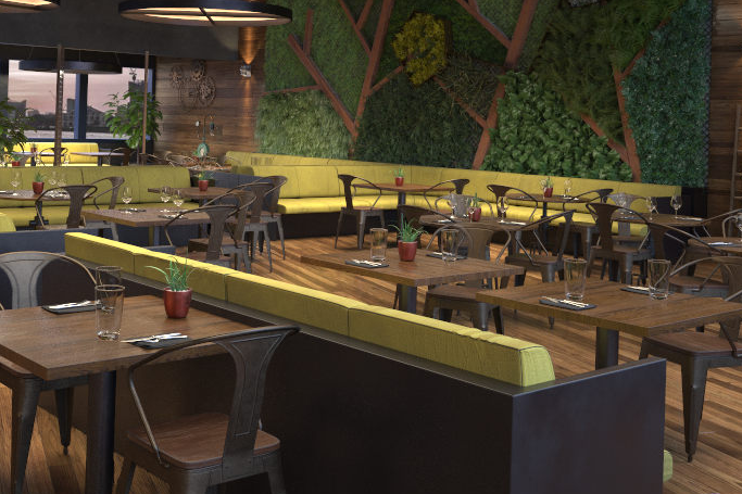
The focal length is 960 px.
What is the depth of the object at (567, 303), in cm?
430.9
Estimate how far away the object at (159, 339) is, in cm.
333.7
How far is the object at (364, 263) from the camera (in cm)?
532.3
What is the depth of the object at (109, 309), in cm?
336.9
